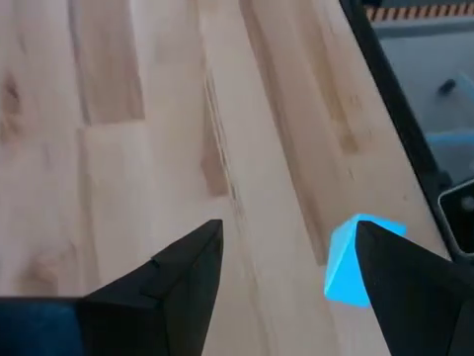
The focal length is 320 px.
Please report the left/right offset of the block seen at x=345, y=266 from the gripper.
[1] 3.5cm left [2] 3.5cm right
2
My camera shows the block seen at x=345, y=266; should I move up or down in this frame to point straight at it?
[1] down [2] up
1
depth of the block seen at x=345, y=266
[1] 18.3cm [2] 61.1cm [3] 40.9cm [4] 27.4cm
1
